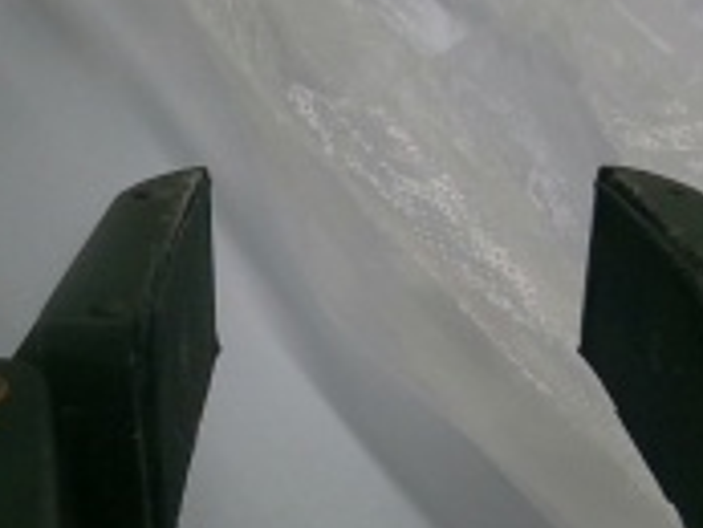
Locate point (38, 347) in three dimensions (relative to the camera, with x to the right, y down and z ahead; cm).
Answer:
(-2.5, 0.7, 7.2)

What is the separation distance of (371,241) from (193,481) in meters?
0.057

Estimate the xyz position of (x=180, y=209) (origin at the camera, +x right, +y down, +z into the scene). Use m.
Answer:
(-0.018, -0.006, 0.092)

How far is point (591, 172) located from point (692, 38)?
4.1 cm

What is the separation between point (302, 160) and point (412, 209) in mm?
28

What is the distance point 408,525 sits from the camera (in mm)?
151

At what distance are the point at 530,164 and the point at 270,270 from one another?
0.057m

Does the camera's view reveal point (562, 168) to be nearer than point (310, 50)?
Yes

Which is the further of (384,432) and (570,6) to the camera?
(570,6)

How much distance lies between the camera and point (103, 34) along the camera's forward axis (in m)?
0.219

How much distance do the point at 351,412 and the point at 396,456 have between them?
1.2 cm

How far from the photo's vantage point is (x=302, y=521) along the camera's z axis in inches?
6.08

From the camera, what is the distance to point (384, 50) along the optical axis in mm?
202

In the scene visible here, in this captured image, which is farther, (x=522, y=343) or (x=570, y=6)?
(x=570, y=6)

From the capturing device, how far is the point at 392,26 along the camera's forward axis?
204 mm

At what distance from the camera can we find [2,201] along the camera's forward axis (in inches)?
7.83

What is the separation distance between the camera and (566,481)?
0.494 ft

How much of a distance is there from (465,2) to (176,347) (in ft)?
0.479

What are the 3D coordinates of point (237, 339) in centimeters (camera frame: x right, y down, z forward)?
(-2.2, 1.4, 17.3)

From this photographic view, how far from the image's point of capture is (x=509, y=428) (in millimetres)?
156

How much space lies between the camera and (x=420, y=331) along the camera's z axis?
0.167 meters

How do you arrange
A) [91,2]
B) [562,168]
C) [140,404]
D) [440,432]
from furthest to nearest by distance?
1. [91,2]
2. [562,168]
3. [440,432]
4. [140,404]

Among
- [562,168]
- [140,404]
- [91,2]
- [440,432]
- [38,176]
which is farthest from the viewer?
[91,2]
